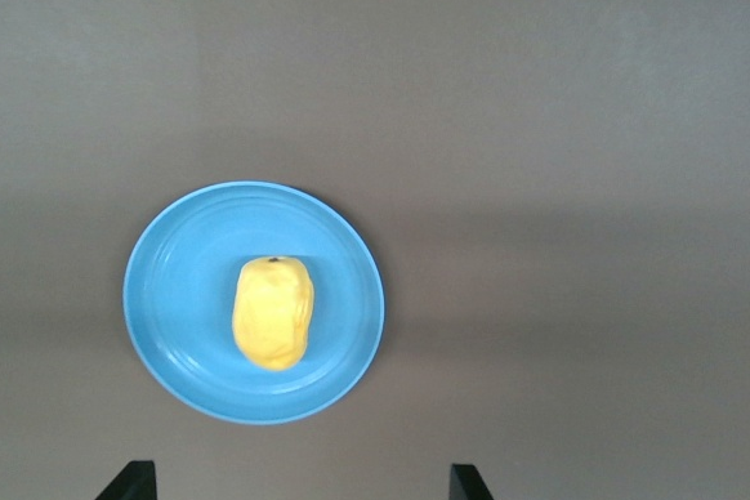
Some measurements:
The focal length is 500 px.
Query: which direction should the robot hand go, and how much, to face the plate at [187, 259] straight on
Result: left 10.6 cm, up 5.9 cm
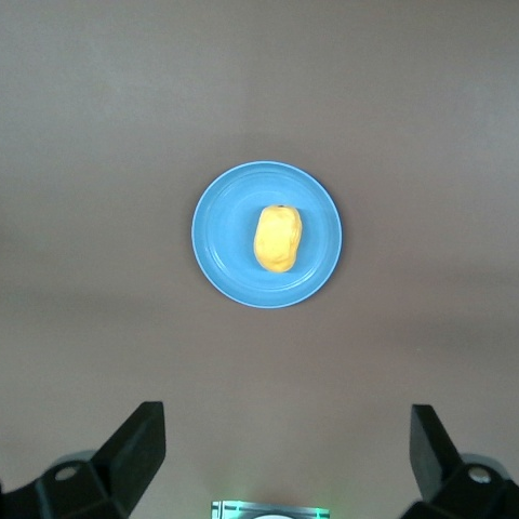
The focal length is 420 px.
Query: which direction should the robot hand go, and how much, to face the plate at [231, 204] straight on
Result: left 10.3 cm, up 8.8 cm
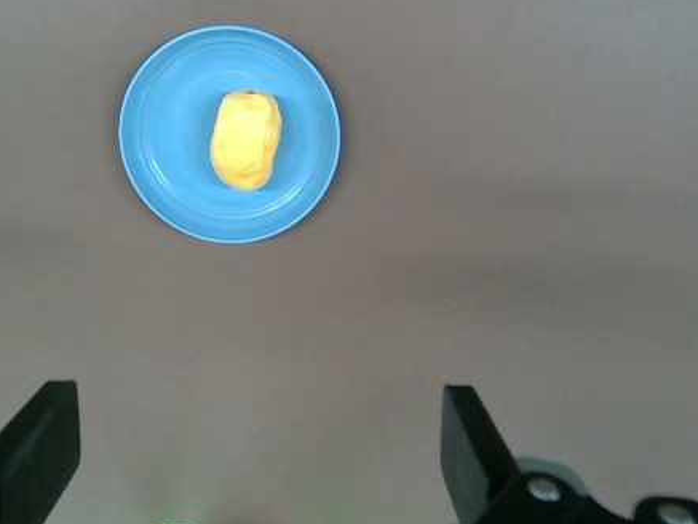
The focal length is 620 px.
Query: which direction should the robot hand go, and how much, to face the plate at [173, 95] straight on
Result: left 10.8 cm, up 8.4 cm
